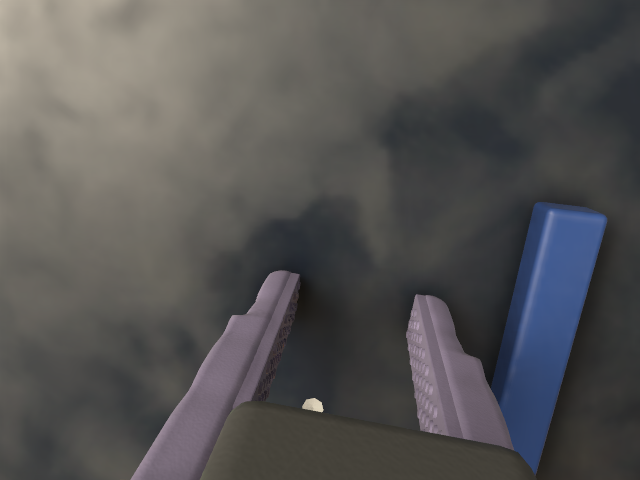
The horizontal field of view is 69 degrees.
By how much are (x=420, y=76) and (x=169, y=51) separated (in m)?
0.081

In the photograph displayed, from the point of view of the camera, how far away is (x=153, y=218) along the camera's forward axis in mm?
166

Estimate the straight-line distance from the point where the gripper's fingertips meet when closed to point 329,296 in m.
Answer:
0.009

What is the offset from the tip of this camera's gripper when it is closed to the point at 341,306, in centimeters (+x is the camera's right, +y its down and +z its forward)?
(-0.4, 0.1, 0.1)

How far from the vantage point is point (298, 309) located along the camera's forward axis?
0.170m

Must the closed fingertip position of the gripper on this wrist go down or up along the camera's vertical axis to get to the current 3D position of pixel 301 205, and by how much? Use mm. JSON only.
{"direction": "up", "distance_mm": 35}

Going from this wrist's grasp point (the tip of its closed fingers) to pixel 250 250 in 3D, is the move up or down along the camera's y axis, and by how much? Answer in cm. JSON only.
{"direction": "up", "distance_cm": 1.9}

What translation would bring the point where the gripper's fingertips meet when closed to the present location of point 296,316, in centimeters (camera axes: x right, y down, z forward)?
(-2.1, 0.5, 0.4)

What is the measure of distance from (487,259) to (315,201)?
62 mm

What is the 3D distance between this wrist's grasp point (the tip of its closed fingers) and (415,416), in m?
0.051

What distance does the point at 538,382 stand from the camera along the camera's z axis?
0.153 meters

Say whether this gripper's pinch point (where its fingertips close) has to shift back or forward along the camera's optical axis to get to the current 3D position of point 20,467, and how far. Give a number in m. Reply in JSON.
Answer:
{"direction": "forward", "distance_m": 0.035}

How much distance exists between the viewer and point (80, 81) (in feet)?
0.512

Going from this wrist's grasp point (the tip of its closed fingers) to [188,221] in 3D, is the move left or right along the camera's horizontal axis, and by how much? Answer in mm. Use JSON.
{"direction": "left", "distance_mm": 59}

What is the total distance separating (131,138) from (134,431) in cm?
11.9

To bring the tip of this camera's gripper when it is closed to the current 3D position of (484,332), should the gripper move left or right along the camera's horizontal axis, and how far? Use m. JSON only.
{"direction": "right", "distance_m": 0.046}

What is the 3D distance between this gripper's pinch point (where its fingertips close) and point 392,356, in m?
0.025

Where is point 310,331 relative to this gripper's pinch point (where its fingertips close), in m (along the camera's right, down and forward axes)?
(-0.016, 0.011, 0.005)

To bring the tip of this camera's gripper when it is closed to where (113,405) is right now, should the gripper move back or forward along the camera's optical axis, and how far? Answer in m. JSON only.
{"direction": "forward", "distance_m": 0.022}

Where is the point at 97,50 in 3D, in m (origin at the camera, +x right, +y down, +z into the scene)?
(-0.074, -0.063, 0.153)
